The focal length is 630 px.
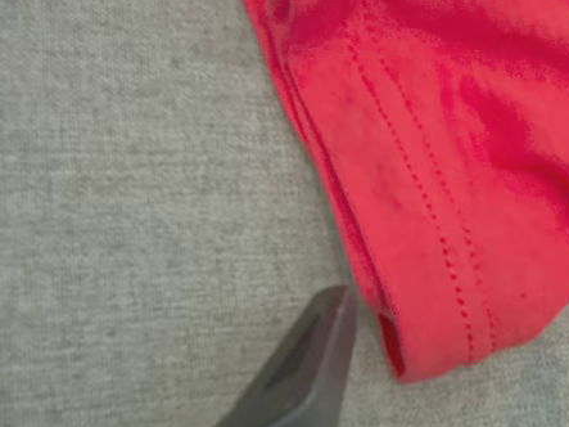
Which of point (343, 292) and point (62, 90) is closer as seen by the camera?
point (343, 292)

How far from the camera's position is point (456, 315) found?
111 mm

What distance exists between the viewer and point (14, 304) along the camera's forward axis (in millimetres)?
114

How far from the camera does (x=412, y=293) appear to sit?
11.2 centimetres

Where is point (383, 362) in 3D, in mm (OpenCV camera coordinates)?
(18, 28, 118)

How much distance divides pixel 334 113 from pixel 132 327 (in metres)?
0.054

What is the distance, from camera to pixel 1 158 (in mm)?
123

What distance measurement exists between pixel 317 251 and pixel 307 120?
0.086ft

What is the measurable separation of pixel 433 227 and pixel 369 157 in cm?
1.9

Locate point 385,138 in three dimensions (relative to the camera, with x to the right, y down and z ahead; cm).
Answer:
(2.0, -1.5, 12.5)

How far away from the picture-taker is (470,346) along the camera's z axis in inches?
4.40

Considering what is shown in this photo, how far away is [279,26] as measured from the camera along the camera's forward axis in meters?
0.133

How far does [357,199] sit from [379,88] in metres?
0.025

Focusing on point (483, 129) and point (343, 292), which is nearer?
point (343, 292)

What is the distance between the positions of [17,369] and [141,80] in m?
0.056

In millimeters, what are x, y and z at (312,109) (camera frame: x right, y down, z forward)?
(6, -20, 128)

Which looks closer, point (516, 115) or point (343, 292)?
point (343, 292)

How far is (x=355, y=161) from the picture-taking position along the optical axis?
12.4 centimetres

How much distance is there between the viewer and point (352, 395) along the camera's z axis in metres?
0.115

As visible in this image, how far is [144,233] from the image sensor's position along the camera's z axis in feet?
0.396

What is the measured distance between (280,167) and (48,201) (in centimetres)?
4.0
